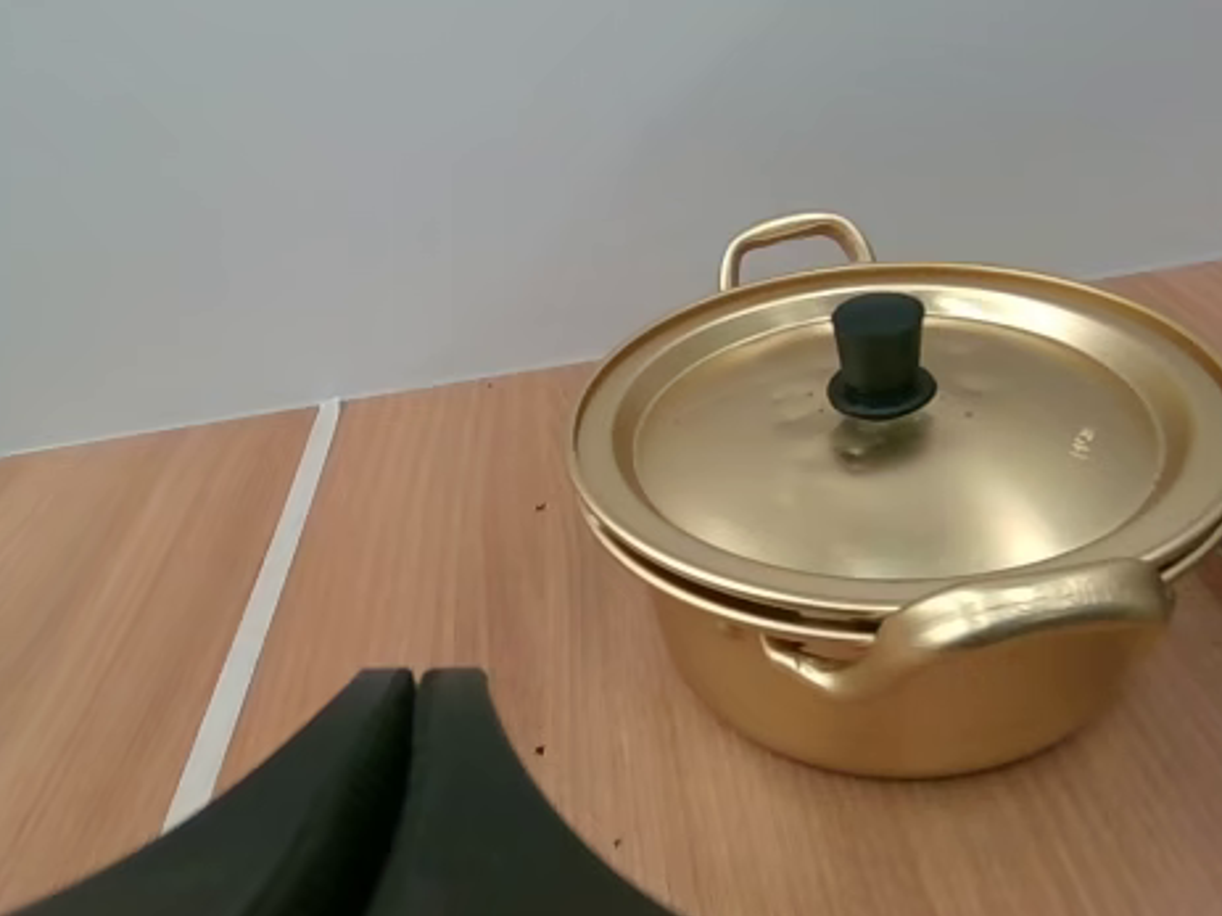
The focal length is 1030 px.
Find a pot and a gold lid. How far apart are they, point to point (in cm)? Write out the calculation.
Pot: at (914, 513), depth ≈ 23.5 cm
Gold lid: at (1083, 434), depth ≈ 25.0 cm
Difference in the image plane ≈ 5.1 cm
Depth difference = 25.0 - 23.5 = 1.5 cm
Distance = √(difference in the image plane² + depth difference²) = √(5.1² + 1.5²) = 5.3 cm
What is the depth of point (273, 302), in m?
0.48
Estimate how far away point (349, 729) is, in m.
0.10
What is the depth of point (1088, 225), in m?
0.46
